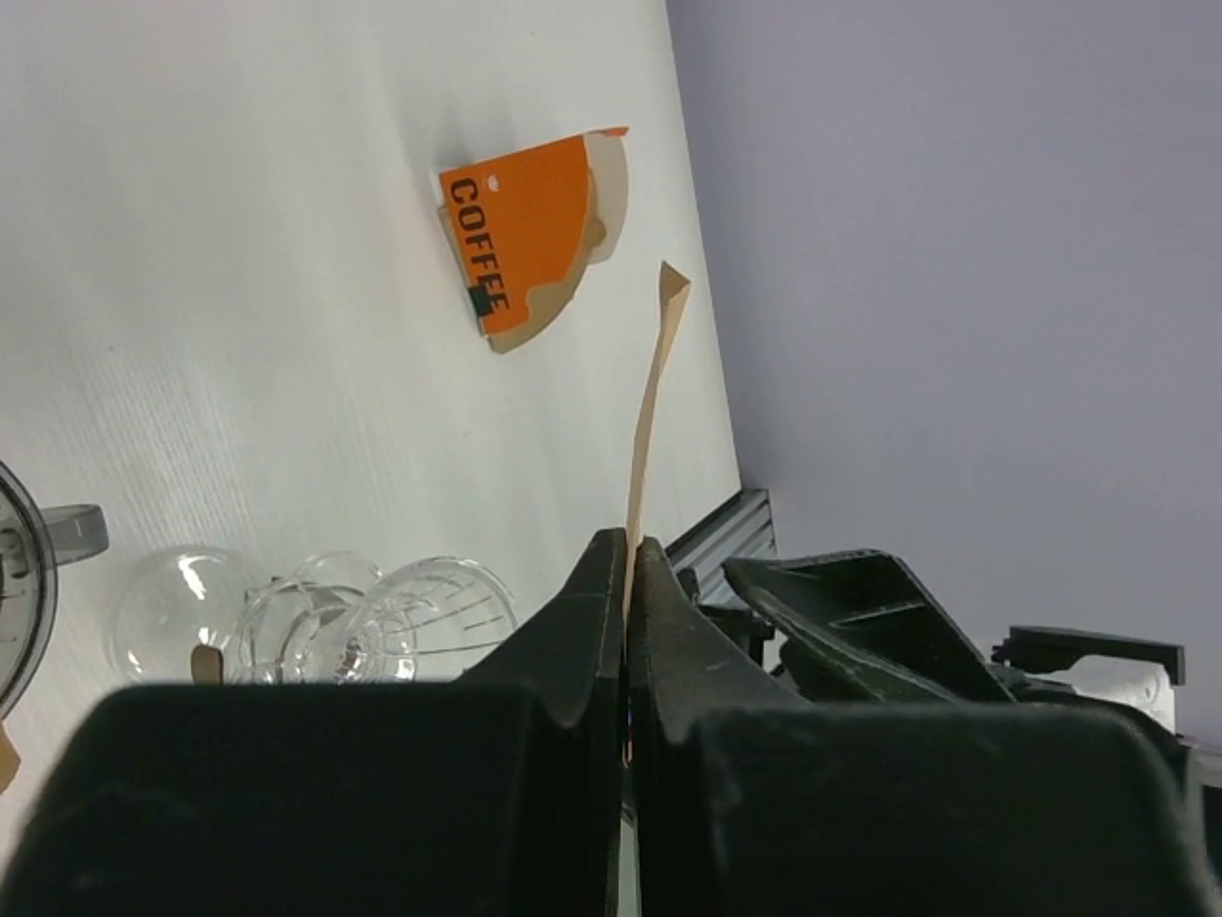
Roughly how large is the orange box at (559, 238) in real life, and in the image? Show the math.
True span ≈ 12.9 cm
Endpoints: (461, 265), (623, 221)
Span in pixels = √((623 - 461)² + (265 - 221)²) = 168 px
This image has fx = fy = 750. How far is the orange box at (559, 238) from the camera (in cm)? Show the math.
Depth = focal length · true span / span in pixels = 750 · 12.9 / 168 = 57.6 cm
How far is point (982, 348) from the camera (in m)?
0.803
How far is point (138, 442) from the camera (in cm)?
40.0
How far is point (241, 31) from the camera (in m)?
0.443
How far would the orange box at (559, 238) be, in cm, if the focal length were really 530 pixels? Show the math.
Depth = focal length · true span / span in pixels = 530 · 12.9 / 168 = 40.7 cm
